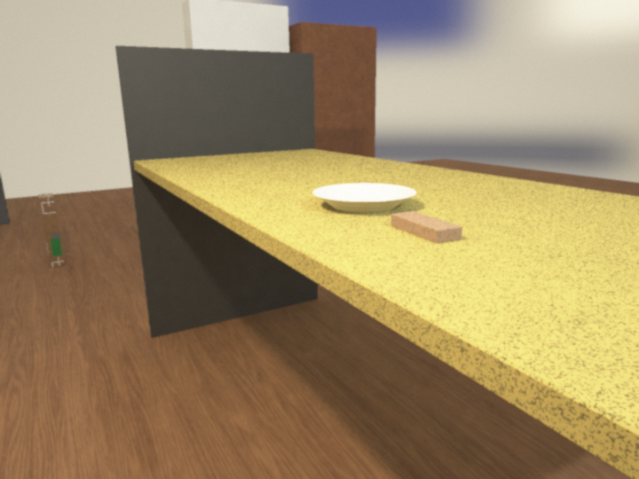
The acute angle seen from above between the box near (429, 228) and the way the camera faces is 24°.
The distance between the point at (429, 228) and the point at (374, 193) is 27.4 centimeters.
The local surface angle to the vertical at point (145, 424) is 90°.
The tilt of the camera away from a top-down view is 74°.
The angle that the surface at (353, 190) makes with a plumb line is 57°.
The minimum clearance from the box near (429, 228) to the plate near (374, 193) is 5.1 centimeters.
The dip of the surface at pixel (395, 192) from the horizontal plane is 34°.
